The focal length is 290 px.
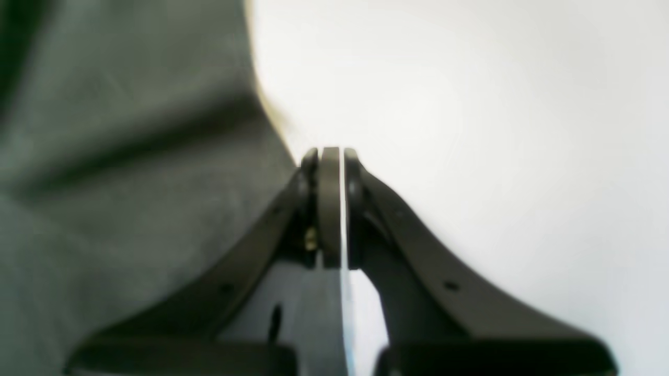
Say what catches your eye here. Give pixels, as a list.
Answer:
- T-shirt [105, 183]

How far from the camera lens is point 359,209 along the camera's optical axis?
0.298ft

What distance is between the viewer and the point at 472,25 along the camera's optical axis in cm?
17.2

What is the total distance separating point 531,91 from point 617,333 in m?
0.184

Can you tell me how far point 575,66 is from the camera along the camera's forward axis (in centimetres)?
18.4

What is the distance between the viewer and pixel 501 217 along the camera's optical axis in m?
0.183

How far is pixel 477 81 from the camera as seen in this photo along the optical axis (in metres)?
0.175

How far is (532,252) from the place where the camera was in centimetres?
18.8

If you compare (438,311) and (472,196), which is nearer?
(438,311)

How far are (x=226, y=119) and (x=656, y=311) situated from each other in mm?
323

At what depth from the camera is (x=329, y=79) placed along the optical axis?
16.2 cm

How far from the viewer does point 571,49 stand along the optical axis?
0.601ft

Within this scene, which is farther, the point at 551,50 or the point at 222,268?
the point at 551,50

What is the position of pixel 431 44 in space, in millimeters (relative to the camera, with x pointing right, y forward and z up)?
(58, 169, 86)

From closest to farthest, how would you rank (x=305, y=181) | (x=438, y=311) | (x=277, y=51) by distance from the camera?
(x=438, y=311) → (x=305, y=181) → (x=277, y=51)

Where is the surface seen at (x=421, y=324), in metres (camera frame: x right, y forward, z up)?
(0.019, 0.062, -0.029)

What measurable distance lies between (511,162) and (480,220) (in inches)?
1.65
